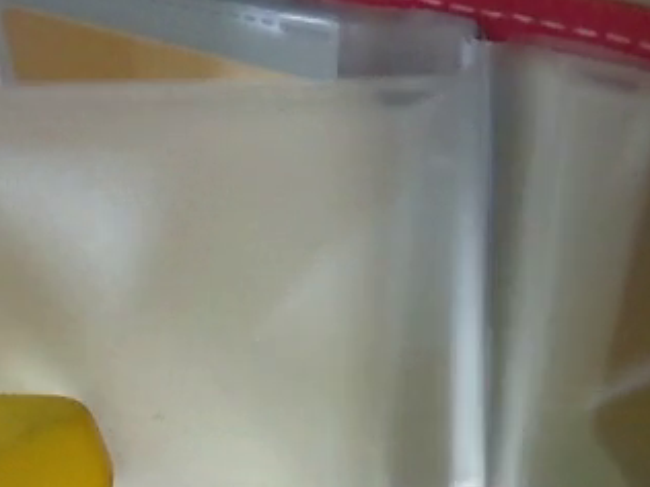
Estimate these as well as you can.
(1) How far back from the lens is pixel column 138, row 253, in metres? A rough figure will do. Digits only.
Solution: 0.10
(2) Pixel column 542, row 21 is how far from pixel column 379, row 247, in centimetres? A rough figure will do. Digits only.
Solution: 3
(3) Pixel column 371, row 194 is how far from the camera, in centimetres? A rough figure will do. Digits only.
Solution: 8
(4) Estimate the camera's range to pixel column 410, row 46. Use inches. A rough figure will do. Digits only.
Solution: 3
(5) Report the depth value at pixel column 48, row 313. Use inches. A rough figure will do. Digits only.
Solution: 4
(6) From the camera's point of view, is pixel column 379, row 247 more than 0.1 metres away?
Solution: no
